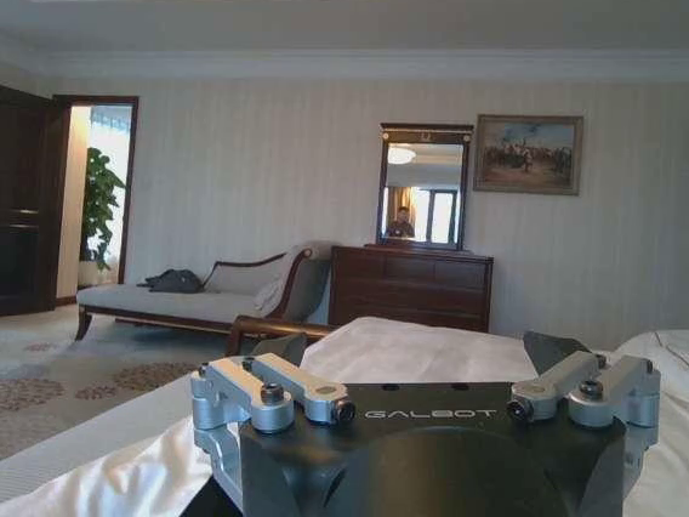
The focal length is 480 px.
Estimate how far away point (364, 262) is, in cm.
335.3
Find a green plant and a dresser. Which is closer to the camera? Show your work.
Green plant: at (101, 180), depth: about 503.6 cm
Dresser: at (430, 287), depth: about 326.1 cm
Depths: 326.1 < 503.6
Closer: dresser
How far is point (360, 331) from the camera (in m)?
1.656
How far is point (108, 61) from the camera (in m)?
4.252
